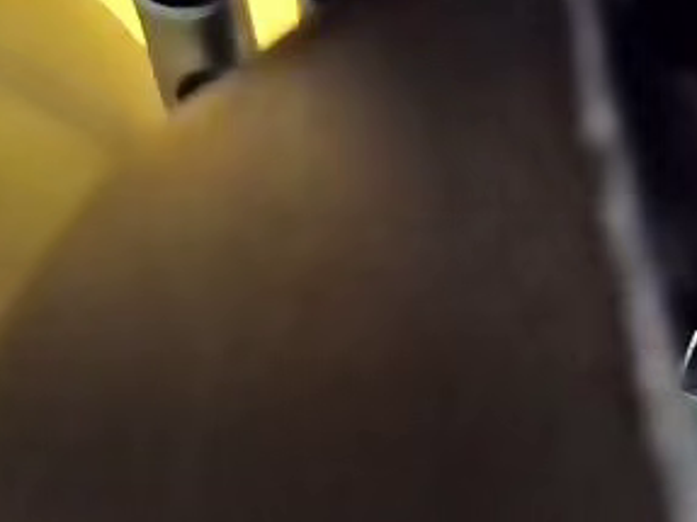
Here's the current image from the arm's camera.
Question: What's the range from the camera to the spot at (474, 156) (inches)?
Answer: About 2.5 inches from the camera.

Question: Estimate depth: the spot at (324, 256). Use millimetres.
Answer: Roughly 71 millimetres.

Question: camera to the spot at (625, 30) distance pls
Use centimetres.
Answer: The depth is 6.6 centimetres.

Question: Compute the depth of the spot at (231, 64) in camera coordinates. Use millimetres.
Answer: Roughly 110 millimetres from the viewpoint.

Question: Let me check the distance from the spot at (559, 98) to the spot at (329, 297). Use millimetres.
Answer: About 26 millimetres apart.

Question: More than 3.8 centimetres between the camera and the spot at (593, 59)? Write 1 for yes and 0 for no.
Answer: 1

